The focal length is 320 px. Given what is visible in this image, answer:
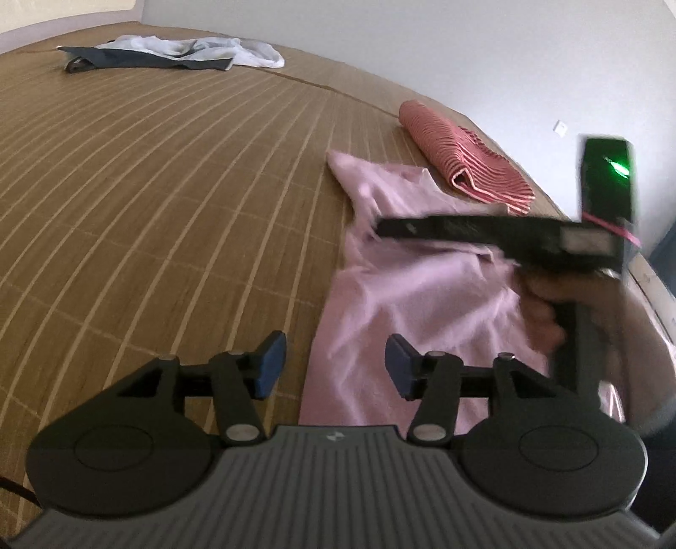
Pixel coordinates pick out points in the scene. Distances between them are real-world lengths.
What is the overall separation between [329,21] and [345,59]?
24.0 cm

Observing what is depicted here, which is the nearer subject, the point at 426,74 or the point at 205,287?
the point at 205,287

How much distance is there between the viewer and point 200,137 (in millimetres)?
319

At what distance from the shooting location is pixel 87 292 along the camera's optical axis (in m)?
0.150

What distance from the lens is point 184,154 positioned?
28.4 cm

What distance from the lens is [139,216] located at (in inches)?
8.18

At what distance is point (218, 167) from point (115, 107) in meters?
0.237

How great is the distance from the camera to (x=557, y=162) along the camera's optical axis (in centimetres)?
168.3

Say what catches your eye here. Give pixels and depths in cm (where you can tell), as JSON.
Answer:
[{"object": "folded red striped garment", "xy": [461, 165], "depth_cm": 42.5}, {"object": "pink garment", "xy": [423, 296]}, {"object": "bamboo mat", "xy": [148, 190], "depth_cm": 23.0}]

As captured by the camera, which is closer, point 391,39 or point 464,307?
point 464,307

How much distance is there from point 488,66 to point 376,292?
1807 millimetres

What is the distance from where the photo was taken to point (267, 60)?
0.695 meters

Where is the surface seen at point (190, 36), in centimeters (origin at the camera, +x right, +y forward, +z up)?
(-66.2, 101.0, 104.2)

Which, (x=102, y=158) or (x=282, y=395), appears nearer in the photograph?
(x=282, y=395)

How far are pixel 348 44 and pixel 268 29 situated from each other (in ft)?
1.460

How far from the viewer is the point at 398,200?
0.324 meters

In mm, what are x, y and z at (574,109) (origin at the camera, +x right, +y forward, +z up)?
(1527, 1412, 1033)

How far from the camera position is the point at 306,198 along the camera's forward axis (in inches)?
11.66
